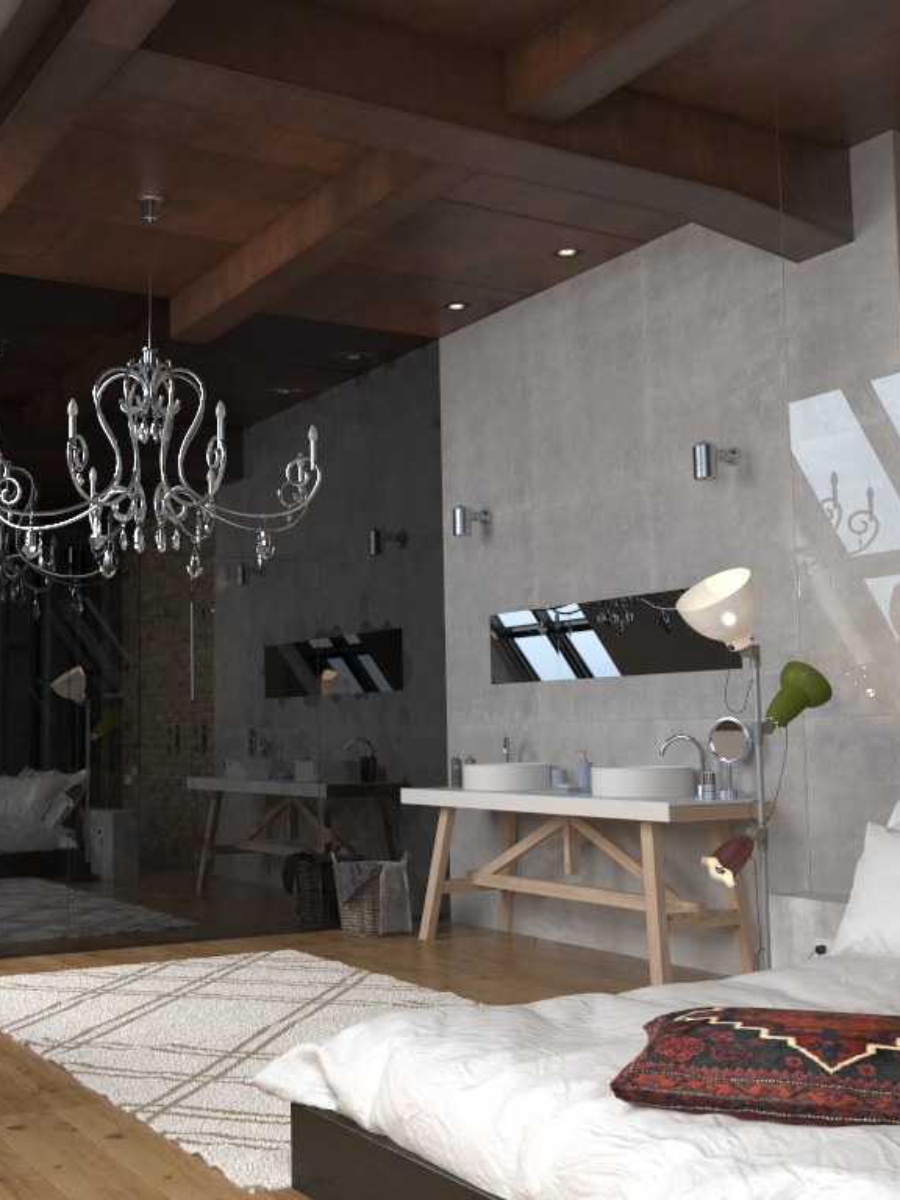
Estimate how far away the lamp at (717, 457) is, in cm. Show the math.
Edge pixels: (692, 460), (739, 460)
Real size ≈ 20.3 cm
Apparent size = 739 − 692 = 47 px
Focal length ≈ 1390 px
Distance from the camera = focal length × real size ÷ apparent size = 1390 × 20.3 ÷ 47 = 600.4 cm
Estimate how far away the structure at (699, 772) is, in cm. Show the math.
Edge pixels: (659, 747), (705, 799)
Real size ≈ 30.1 cm
Apparent size = √((705 − 659)² + (799 − 747)²) = 69 px
Distance from the camera = focal length × real size ÷ apparent size = 1390 × 30.1 ÷ 69 = 606.4 cm
